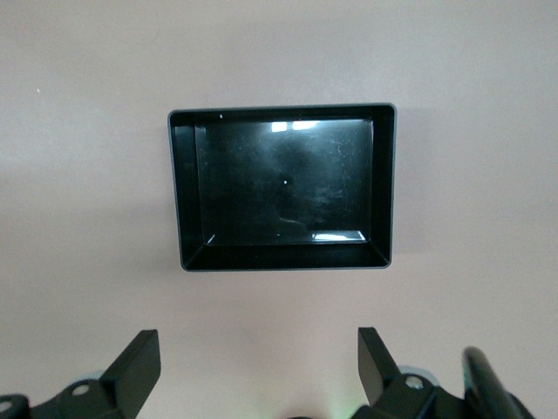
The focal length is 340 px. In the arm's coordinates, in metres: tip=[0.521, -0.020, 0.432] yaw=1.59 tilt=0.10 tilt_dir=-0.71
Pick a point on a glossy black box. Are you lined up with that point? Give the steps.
Glossy black box: pixel (283, 188)
Spot straight below the gripper: (289, 197)
Offset right in the image: about -0.009 m
Offset up in the image: about 0.016 m
Image right, in the arm's axes = (cos(yaw), sin(yaw)) = (cos(1.59), sin(1.59)) = (-0.019, 1.000)
Image up, in the arm's axes = (-sin(yaw), cos(yaw)) = (-1.000, -0.019)
Move = offset right * image right + offset up * image up = -0.009 * (-0.019, 1.000) + 0.016 * (-1.000, -0.019) = (-0.016, -0.009) m
Goal = tip + move = (0.521, -0.020) + (-0.016, -0.009) = (0.505, -0.029) m
Length of the move = sqrt((-0.016)^2 + (-0.009)^2) = 0.018 m
Lined up (within 0.02 m)? 0.018 < 0.02, so yes
